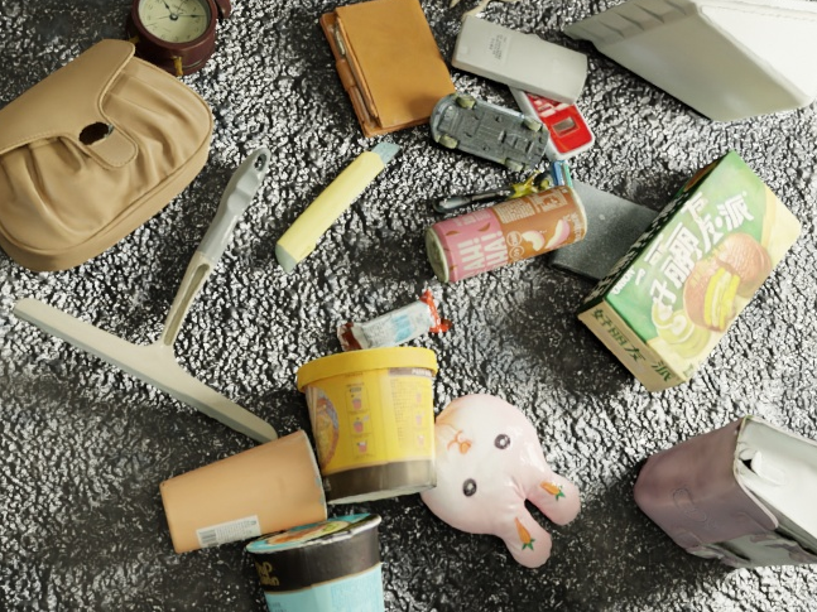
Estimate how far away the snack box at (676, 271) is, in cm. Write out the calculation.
Edges: (768, 186), (618, 360)
True size across the view ≈ 22.6 cm
Size in the image = √((768 − 618)² + (360 − 186)²) = 230 px
Focal length ≈ 1160 px
Depth = focal length × true size / size in the image = 1160 × 22.6 / 230 = 114.0 cm
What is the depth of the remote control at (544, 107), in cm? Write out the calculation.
Edges: (515, 85), (572, 158)
True size across the view ≈ 9.4 cm
Size in the image = √((572 − 515)² + (158 − 85)²) = 93 px
Depth = focal length × true size / size in the image = 1160 × 9.4 / 93 = 117.2 cm
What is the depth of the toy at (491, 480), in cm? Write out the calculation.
Edges: (434, 427), (580, 507)
True size across the view ≈ 15.0 cm
Size in the image = √((580 − 434)² + (507 − 427)²) = 166 px
Depth = focal length × true size / size in the image = 1160 × 15.0 / 166 = 104.8 cm
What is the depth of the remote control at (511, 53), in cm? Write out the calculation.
Edges: (456, 39), (585, 82)
True size across the view ≈ 13.7 cm
Size in the image = √((585 − 456)² + (82 − 39)²) = 136 px
Depth = focal length × true size / size in the image = 1160 × 13.7 / 136 = 116.9 cm
